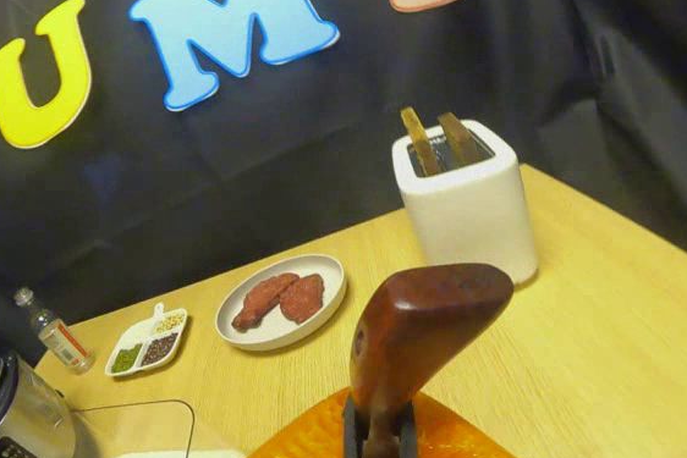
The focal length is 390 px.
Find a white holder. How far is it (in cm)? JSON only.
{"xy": [467, 209], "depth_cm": 35.7}
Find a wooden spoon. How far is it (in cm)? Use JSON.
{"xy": [434, 303], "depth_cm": 7.6}
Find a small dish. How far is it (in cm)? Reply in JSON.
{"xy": [276, 334], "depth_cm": 48.1}
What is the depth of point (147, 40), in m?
0.615
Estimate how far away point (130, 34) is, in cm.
59.9
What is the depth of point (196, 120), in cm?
70.0
